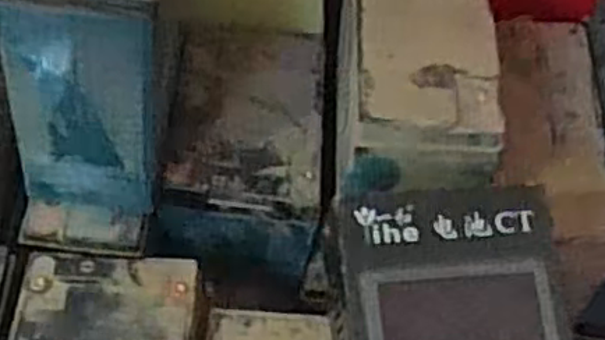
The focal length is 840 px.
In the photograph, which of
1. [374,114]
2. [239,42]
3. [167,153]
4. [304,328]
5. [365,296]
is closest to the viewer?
[365,296]

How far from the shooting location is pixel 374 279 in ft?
1.18

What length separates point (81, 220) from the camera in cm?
49.4

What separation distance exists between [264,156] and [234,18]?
0.12m

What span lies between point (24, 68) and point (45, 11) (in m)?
0.04

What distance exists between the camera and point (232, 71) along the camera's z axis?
1.832 ft

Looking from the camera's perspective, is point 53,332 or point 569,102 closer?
point 53,332

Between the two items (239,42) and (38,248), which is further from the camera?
(239,42)

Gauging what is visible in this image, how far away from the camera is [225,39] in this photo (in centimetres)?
57.8

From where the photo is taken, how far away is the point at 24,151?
1.499 ft

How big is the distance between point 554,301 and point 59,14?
9.99 inches

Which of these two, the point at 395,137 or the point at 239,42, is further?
the point at 239,42

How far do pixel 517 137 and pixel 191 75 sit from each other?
0.672 feet

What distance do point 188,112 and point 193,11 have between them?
9.1 centimetres

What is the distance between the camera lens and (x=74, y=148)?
1.480 ft

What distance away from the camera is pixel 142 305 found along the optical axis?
44.2 cm

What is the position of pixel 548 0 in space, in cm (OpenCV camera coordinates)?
(16.1, -11.1, 58.6)

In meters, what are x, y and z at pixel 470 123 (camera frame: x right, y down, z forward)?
(0.081, -0.022, 0.421)

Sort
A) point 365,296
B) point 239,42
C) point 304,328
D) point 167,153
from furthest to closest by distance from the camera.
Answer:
point 239,42 → point 167,153 → point 304,328 → point 365,296

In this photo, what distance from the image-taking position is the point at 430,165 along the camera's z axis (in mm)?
431

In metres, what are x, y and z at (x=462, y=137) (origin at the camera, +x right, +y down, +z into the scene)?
(0.077, -0.015, 0.423)

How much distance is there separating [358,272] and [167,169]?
0.18 metres

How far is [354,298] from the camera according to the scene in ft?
1.17
